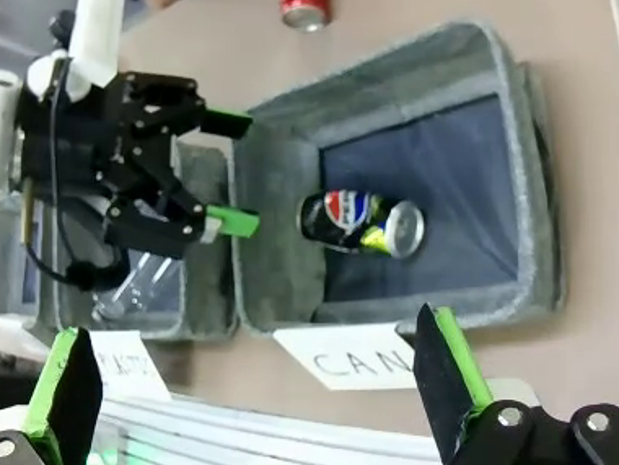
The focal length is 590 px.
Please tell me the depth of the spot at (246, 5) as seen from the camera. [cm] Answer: 77.2 centimeters
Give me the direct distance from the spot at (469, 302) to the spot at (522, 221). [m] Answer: 0.117 meters
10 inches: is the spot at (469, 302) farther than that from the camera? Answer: yes
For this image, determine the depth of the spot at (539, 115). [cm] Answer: 47.5 centimeters
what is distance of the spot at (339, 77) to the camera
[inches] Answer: 19.7 inches
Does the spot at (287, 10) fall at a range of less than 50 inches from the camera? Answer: yes
